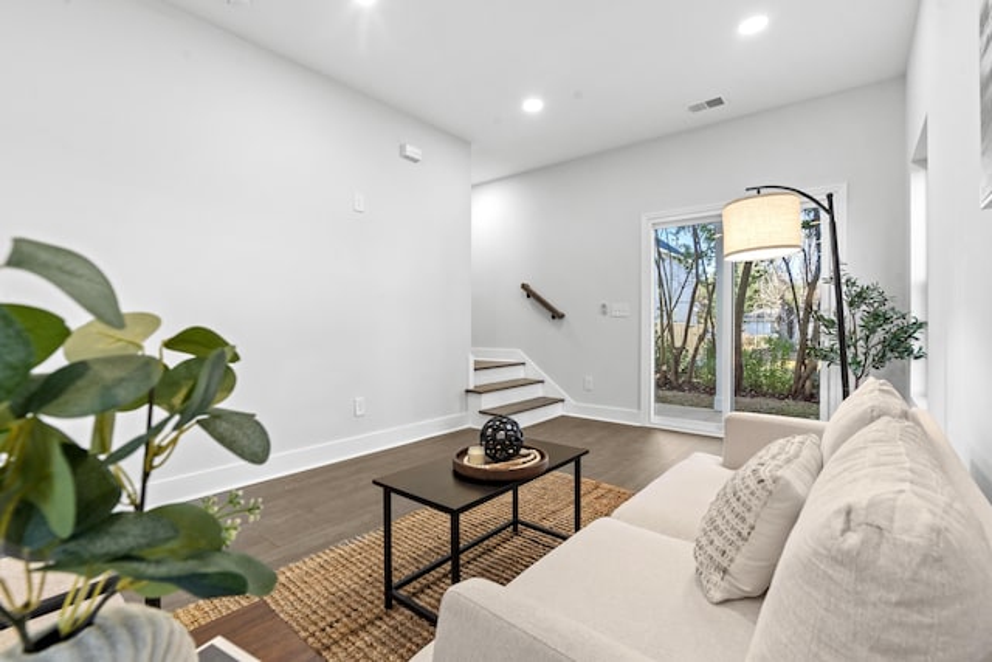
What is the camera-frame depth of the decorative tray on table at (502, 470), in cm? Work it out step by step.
Opposite edges: (452, 465), (548, 462)
Physical span parallel to the image plane ≈ 34.9 cm
Span in pixels = sqrt((548 - 452)^2 + (465 - 462)^2) = 96 px
Focal length ≈ 500 px
Depth = focal length * physical span / span in pixels = 500 * 34.9 / 96 = 181.8 cm
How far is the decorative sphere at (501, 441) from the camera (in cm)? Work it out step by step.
Opposite edges: (501, 414), (501, 462)
Physical span parallel to the image plane ≈ 18.2 cm
Span in pixels = 462 - 414 = 48 px
Depth = focal length * physical span / span in pixels = 500 * 18.2 / 48 = 189.6 cm
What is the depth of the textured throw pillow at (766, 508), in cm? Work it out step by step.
Opposite edges: (788, 436), (714, 603)
Physical span parallel to the image plane ≈ 39.1 cm
Span in pixels = sqrt((788 - 714)^2 + (603 - 436)^2) = 183 px
Depth = focal length * physical span / span in pixels = 500 * 39.1 / 183 = 106.8 cm
